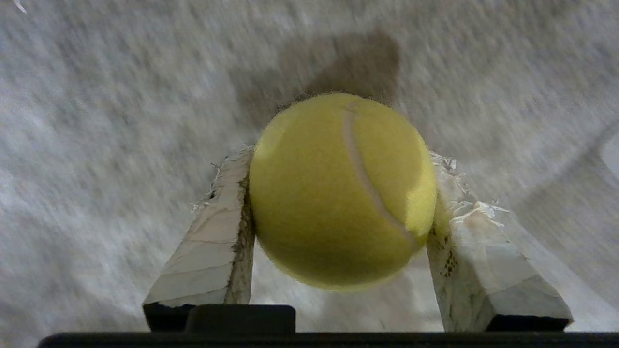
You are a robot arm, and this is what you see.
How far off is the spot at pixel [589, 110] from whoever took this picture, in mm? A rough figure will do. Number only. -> 123
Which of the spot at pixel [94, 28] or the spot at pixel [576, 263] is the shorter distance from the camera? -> spot at pixel [94, 28]
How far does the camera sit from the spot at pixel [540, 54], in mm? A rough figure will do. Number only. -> 114
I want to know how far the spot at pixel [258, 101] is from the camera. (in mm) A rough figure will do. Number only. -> 135
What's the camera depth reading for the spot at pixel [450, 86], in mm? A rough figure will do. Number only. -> 123
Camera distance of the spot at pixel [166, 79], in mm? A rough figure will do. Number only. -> 133
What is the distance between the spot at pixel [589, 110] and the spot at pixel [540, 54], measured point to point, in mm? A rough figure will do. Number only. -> 34
